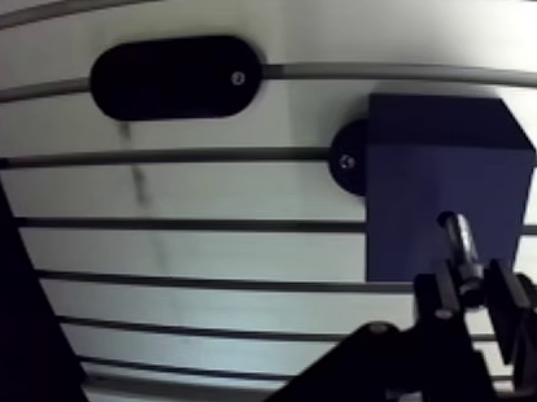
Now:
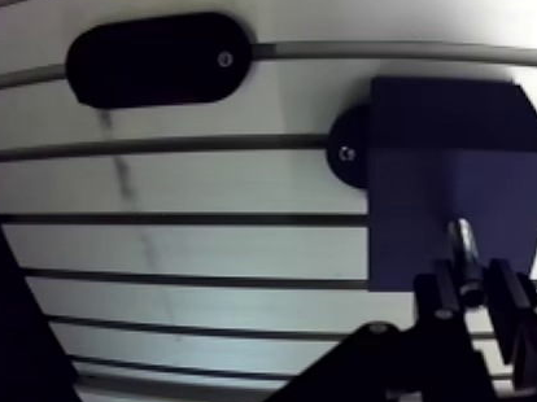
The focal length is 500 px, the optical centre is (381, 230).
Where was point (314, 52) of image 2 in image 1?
[319, 73]
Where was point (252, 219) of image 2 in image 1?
[259, 226]
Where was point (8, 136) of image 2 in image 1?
[30, 144]
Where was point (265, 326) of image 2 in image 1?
[268, 327]
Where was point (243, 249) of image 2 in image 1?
[250, 254]
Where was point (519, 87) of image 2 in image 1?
[501, 101]
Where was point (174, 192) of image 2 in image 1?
[187, 199]
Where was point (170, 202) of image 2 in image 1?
[183, 209]
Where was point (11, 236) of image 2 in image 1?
[27, 239]
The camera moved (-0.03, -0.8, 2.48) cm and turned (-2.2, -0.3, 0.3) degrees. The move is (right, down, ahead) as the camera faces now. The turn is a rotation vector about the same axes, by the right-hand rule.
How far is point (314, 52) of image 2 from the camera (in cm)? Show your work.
Same point in image 1: (319, 73)
Lens distortion: too large to triangulate
Depth: about 23.4 cm
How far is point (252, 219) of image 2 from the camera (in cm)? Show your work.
Same point in image 1: (259, 226)
Lens distortion: small
Without the rotation = (259, 226) rotated by (2.2, 0.3, -0.3) degrees = (262, 207)
Shift in y = 207 - 219 = -12 px
Pixels from centre = 207 - 230 = -23 px
Depth = (focal length * move down - pixels from centre * move ahead) / shift = (500 * (-0.8) - (-23) * 2.48) / (-12) = (-400 - (-57.04)) / (-12) = -342.96 / (-12) = 28.6 cm
